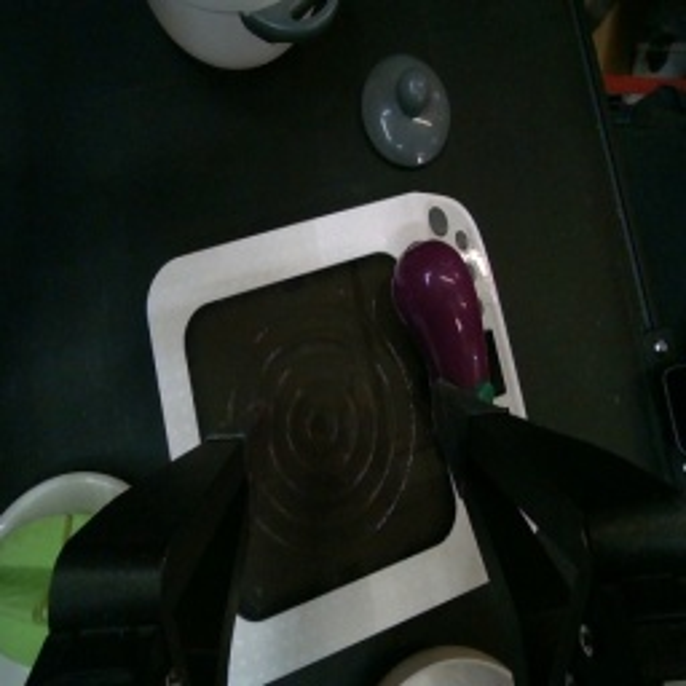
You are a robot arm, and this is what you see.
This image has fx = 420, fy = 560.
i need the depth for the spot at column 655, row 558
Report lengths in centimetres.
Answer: 7.2cm
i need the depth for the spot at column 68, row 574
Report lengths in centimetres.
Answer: 6.9cm
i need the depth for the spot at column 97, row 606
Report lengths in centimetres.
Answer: 6.9cm
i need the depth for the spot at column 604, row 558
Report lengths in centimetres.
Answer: 7.2cm
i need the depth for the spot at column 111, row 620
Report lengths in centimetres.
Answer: 6.9cm
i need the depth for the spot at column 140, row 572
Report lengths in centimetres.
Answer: 7.0cm
